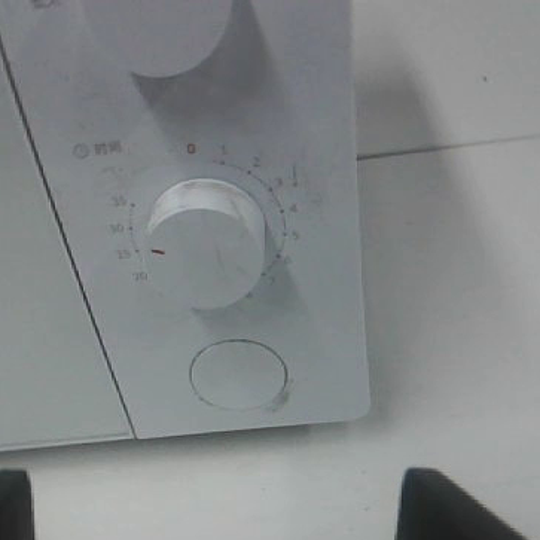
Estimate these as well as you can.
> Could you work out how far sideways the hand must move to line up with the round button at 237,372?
My estimate is 0.5in right.
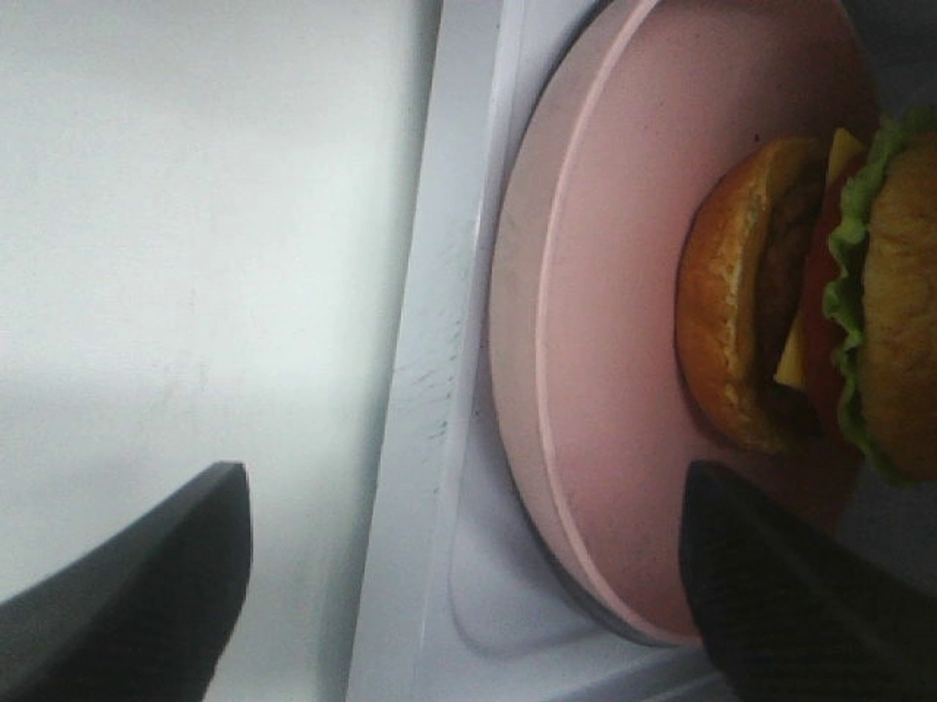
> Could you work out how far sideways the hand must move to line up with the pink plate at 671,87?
My estimate is 2.7in right.
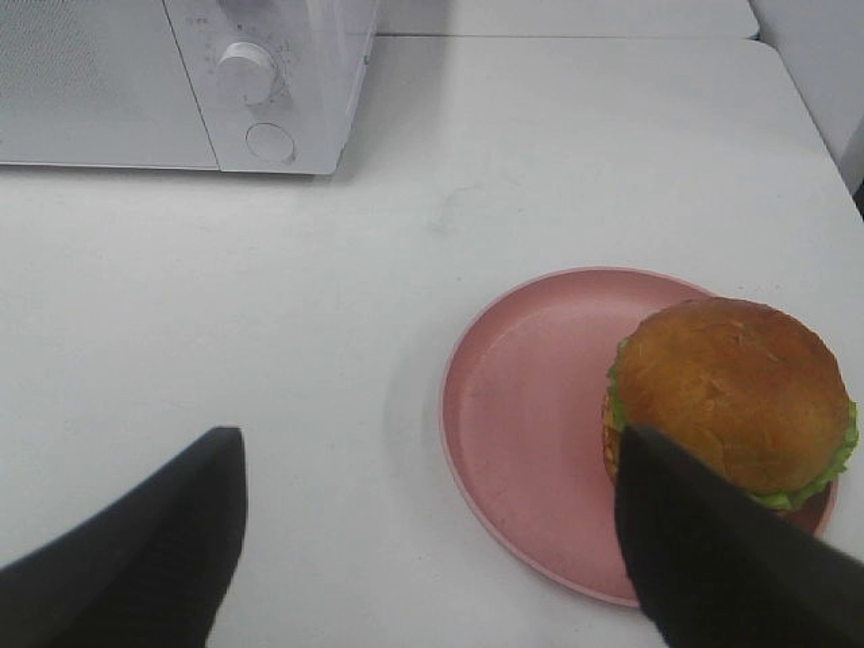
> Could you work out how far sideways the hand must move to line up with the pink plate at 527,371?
My estimate is 2.5in right.
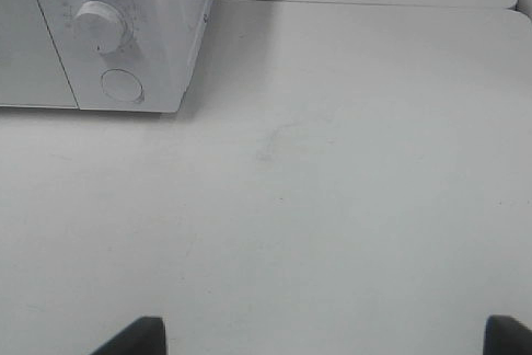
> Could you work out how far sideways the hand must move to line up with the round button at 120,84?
My estimate is 6.9in left.
